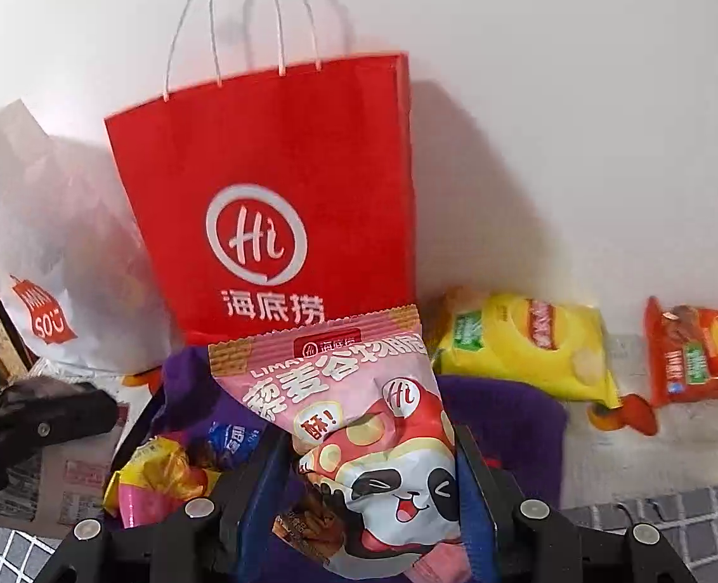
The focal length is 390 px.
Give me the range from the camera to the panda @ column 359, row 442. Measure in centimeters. ~9.3cm
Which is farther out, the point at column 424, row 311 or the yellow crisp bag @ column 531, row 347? The point at column 424, row 311
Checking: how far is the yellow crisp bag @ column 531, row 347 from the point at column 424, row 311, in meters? ~0.125m
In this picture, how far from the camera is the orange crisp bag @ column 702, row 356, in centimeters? ~28.4cm
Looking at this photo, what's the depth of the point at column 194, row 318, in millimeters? ~351mm
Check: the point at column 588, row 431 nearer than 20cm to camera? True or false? False
